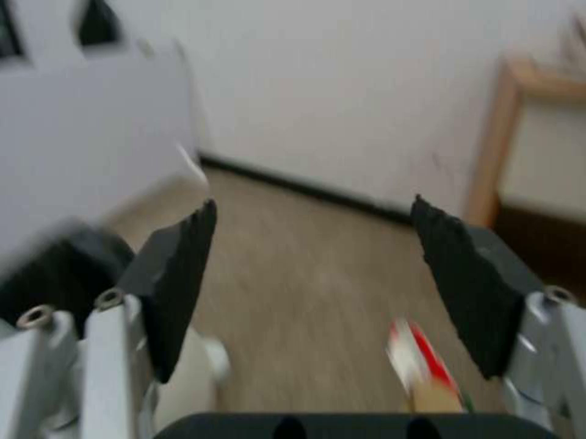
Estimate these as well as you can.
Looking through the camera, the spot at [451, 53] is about 30.7 inches away.
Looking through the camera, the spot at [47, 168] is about 32.9 inches away.
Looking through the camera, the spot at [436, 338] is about 27.7 inches away.
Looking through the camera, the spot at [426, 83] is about 32.6 inches away.
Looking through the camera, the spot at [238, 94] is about 44.5 inches away.
